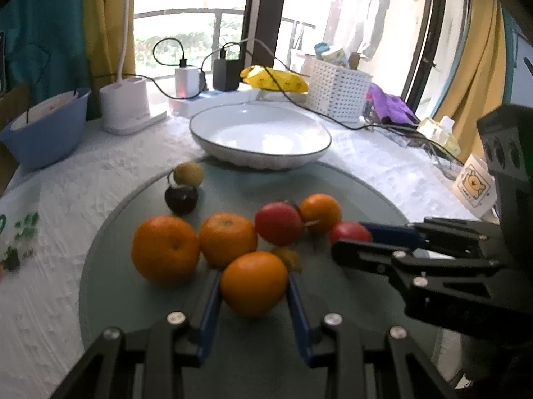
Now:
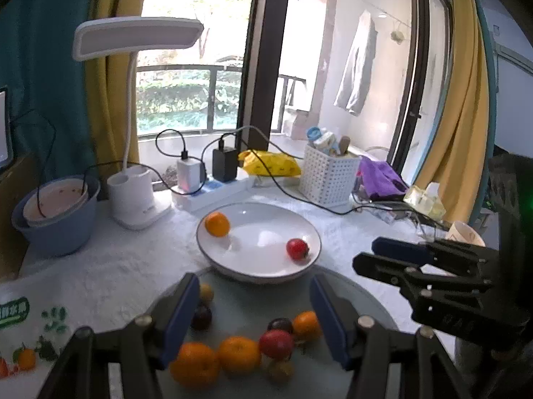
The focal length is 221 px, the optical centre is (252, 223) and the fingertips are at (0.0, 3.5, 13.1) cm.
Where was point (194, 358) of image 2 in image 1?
[159, 228]
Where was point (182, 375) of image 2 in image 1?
[143, 255]
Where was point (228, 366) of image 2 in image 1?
[212, 252]
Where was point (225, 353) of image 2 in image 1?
[208, 229]
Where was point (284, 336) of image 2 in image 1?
[289, 211]
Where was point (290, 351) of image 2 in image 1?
[297, 233]
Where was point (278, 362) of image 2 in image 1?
[281, 248]
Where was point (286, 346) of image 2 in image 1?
[292, 224]
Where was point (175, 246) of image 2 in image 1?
[167, 142]
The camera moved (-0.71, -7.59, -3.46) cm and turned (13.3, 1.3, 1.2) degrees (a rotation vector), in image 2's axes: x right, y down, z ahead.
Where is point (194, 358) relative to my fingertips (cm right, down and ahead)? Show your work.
Match in image 1: (159, 228)
Lens distortion: too large to triangulate
Estimated depth ≈ 14.8 cm
Right of the camera ≈ -4.7 cm
Down from the camera ≈ 10.7 cm
From the fingertips = (right, down, depth) - fingertips = (-4.7, 10.7, 14.8) - (0.0, 3.5, 13.1) = (-4.7, 7.2, 1.7) cm
If I closed now, would that point be between the fingertips? no
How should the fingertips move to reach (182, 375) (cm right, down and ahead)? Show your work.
Match in image 1: (143, 255)
Lens distortion: too large to triangulate
Estimated depth ≈ 13.8 cm
Right of the camera ≈ -5.5 cm
Down from the camera ≈ 12.0 cm
From the fingertips = (right, down, depth) - fingertips = (-5.5, 12.0, 13.8) - (0.0, 3.5, 13.1) = (-5.5, 8.5, 0.7) cm
If I closed now, would that point be between the fingertips? no
